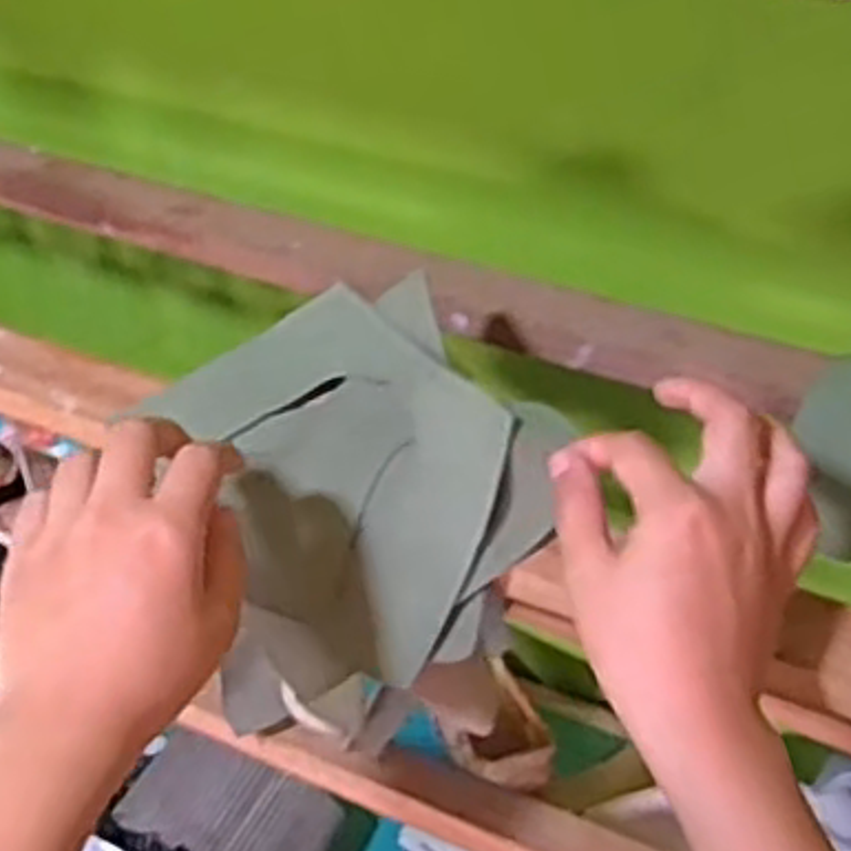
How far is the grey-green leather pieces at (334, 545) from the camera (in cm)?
55.6
